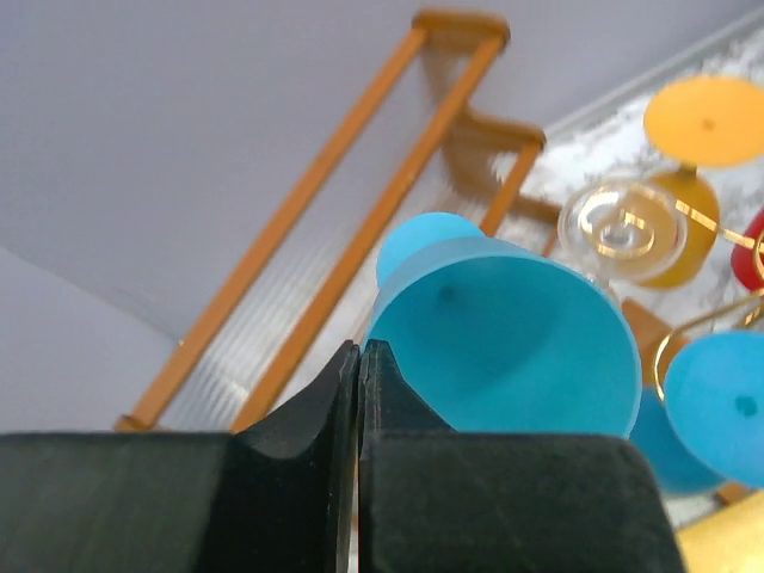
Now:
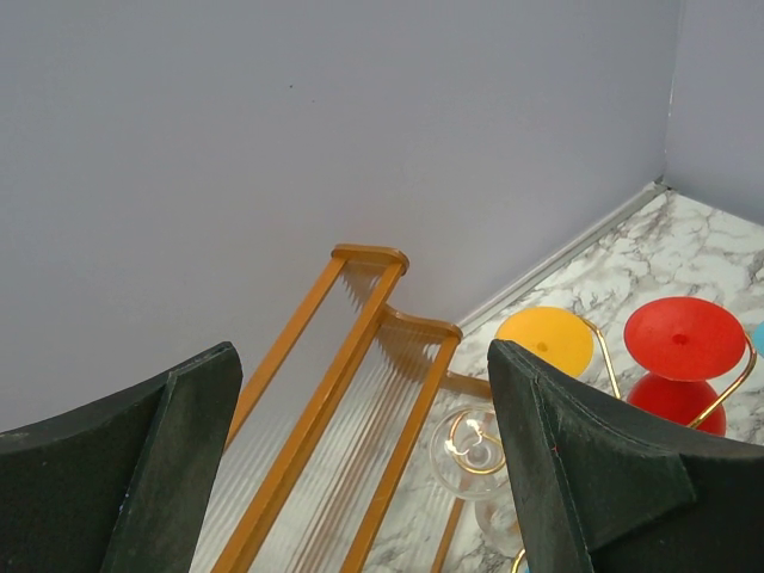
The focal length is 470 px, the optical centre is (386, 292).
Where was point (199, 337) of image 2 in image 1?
[249, 115]
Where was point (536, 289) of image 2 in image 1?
[619, 112]
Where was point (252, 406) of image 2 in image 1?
[315, 190]
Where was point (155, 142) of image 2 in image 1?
out of view
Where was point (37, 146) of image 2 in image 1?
out of view
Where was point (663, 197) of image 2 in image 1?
out of view
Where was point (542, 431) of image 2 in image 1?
on the gripper
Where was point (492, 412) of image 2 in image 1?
[640, 190]
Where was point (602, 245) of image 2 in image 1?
[706, 68]
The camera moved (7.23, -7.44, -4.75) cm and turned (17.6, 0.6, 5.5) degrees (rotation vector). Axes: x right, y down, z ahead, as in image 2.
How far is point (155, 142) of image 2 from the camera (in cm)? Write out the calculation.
Match in image 1: out of view, so can't triangulate
Depth ~ 46.6 cm
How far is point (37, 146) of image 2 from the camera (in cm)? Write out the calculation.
Match in image 1: out of view, so can't triangulate
Depth ~ 41.5 cm
